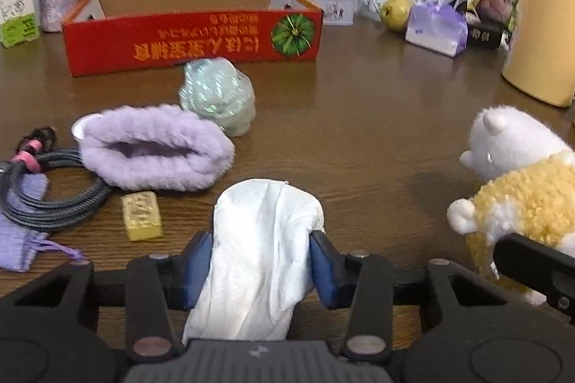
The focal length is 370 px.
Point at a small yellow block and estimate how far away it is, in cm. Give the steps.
Pixel: (142, 215)
Opposite edges: (122, 220), (160, 213)
Apparent span = sqrt((160 - 122)^2 + (220 - 213)^2) = 39 px
Real span ≈ 2.4 cm
Distance from the camera = focal length * real span / apparent span = 370 * 2.4 / 39 = 22.8 cm
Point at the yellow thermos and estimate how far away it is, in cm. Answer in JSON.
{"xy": [556, 9], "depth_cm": 38.1}
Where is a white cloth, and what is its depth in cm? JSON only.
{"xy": [262, 254], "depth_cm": 13.8}
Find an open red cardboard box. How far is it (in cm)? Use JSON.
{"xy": [193, 38], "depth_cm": 42.9}
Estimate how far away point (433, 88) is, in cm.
44.7
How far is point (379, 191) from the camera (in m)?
0.267
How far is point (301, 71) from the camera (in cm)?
45.5
